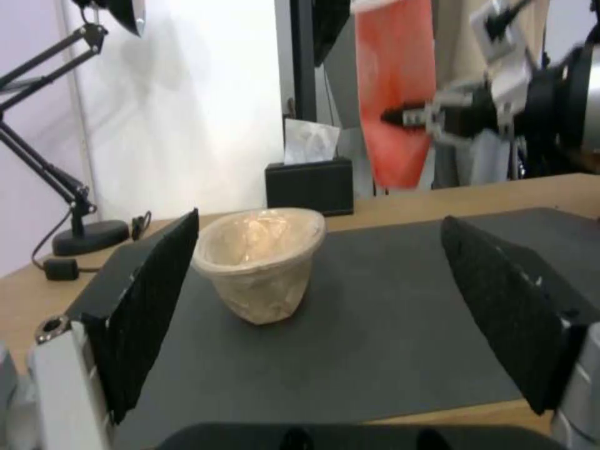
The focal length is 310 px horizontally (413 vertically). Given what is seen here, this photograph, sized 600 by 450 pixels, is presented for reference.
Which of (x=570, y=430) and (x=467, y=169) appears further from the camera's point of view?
(x=467, y=169)

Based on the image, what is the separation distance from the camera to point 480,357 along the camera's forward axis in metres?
0.274

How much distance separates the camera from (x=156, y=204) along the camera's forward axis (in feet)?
2.796

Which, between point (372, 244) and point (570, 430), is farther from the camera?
point (372, 244)

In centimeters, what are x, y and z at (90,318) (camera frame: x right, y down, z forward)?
(-5.5, 1.8, 7.8)

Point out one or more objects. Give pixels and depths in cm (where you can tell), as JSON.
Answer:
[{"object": "bowl", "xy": [262, 268], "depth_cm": 26.6}, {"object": "cup", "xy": [395, 94]}]

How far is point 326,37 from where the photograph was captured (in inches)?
39.33

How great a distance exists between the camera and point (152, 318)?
9.9 centimetres

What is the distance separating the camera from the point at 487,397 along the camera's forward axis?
0.238m

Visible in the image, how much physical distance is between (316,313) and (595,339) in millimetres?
291

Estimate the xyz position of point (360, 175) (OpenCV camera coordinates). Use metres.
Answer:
(0.599, -0.363, 2.934)

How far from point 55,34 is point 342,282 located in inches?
33.59

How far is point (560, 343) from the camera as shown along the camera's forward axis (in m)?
0.076

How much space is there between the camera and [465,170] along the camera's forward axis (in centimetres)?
124.8

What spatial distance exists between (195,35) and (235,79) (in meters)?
0.129

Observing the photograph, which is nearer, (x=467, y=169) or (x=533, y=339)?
(x=533, y=339)

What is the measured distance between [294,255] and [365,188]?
2725 mm

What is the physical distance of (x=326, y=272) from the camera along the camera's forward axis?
0.442 meters
